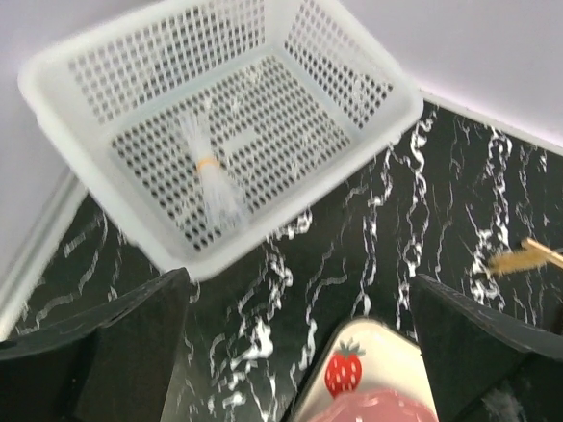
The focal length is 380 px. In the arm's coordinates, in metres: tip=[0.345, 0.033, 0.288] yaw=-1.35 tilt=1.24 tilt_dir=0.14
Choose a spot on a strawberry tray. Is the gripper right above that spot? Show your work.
Strawberry tray: at (367, 356)
Going straight down, the gripper lands at: (241, 340)
Gap right in the image ≈ 0.141 m
Gap up in the image ≈ -0.014 m
Image right, in the arm's axes = (cos(yaw), sin(yaw)) = (cos(-1.35), sin(-1.35)) = (0.219, -0.976)
Image up, in the arm's axes = (-sin(yaw), cos(yaw)) = (0.976, 0.219)
Move = gap right · image right + gap up · image up = 0.141 · (0.219, -0.976) + (-0.014) · (0.976, 0.219) = (0.017, -0.141) m
Goal = tip + move = (0.345, 0.033) + (0.017, -0.141) = (0.362, -0.108) m
Distance to move = √(0.017² + (-0.141)²) = 0.142 m
Lined up (within 0.02 m)? 0.142 ≥ 0.02, so no
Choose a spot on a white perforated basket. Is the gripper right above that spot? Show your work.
White perforated basket: at (300, 92)
Going straight down, the gripper lands at: (241, 340)
Gap right in the image ≈ 0.056 m
Gap up in the image ≈ 0.333 m
Image right, in the arm's axes = (cos(yaw), sin(yaw)) = (cos(-1.35), sin(-1.35)) = (0.219, -0.976)
Image up, in the arm's axes = (-sin(yaw), cos(yaw)) = (0.976, 0.219)
Move = gap right · image right + gap up · image up = 0.056 · (0.219, -0.976) + 0.333 · (0.976, 0.219) = (0.337, 0.018) m
Goal = tip + move = (0.345, 0.033) + (0.337, 0.018) = (0.682, 0.051) m
Distance to move = √(0.337² + 0.018²) = 0.337 m
Lined up (within 0.02 m)? 0.337 ≥ 0.02, so no
